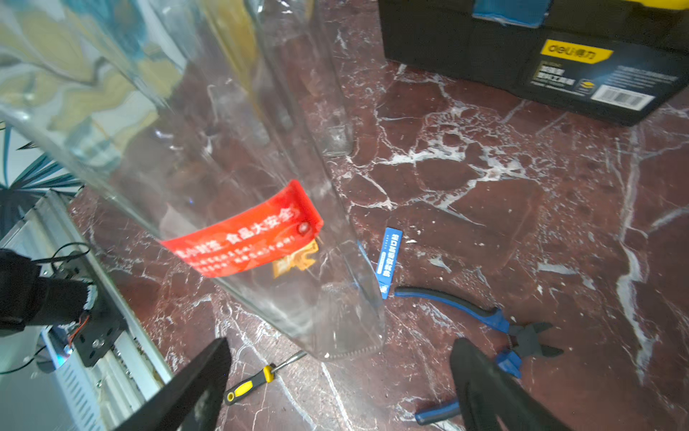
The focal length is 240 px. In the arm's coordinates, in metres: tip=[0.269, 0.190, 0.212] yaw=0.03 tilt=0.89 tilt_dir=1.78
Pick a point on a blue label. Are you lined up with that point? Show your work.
Blue label: at (393, 235)
Where the gripper would land if lowered vertically: (377, 334)
Gap right in the picture ≈ 0.026 m
Gap up in the picture ≈ 0.106 m
Picture right, in the arm's axes = (cos(yaw), sin(yaw)) = (cos(0.03), sin(0.03)) = (1.000, 0.030)
Picture up, in the arm's axes = (-sin(yaw), cos(yaw)) = (-0.030, 1.000)
Move = gap right · picture right + gap up · picture up = 0.026 · (1.000, 0.030) + 0.106 · (-0.030, 1.000) = (0.023, 0.107) m
Goal = tip + move = (0.269, 0.190) + (0.023, 0.107) = (0.292, 0.297) m
Distance to move = √(0.023² + 0.107²) = 0.109 m
Lined up (within 0.02 m)? 0.109 ≥ 0.02, so no
